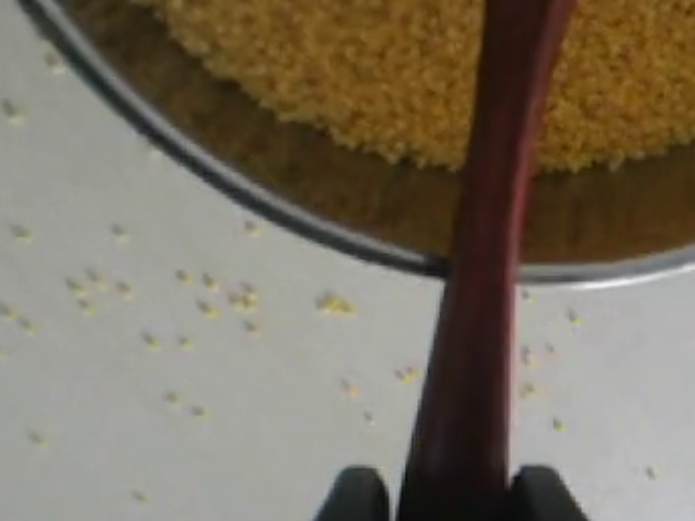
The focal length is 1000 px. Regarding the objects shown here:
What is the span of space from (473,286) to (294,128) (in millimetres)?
37

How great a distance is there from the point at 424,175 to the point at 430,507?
0.048 metres

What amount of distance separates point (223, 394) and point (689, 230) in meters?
0.100

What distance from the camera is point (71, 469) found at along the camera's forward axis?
7.59 inches

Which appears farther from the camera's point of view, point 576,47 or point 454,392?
point 576,47

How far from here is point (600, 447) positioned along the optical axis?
214 millimetres

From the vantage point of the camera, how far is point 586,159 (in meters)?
0.135

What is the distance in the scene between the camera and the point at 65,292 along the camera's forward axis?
0.178 m

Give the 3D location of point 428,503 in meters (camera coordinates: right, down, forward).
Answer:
(0.008, 0.025, 0.101)

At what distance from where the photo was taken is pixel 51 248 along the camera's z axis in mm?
174

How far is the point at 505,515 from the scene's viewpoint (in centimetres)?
10.4

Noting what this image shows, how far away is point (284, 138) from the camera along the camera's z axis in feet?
0.405

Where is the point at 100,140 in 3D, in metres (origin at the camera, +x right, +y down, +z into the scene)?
(-0.040, -0.019, 0.168)

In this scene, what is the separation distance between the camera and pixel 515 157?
10.2cm

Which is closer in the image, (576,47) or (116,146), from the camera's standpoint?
(576,47)

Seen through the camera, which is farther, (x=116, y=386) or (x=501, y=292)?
(x=116, y=386)

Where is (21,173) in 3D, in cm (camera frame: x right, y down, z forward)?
(-5.2, -1.4, 16.8)

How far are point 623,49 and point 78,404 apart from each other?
11.6 cm

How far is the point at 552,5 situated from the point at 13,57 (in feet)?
0.306

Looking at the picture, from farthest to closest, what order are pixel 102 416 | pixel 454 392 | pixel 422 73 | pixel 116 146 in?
1. pixel 102 416
2. pixel 116 146
3. pixel 422 73
4. pixel 454 392

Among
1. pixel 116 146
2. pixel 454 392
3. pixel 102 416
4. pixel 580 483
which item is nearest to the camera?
pixel 454 392

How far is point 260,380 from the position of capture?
0.630 ft

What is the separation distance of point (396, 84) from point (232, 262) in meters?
0.065
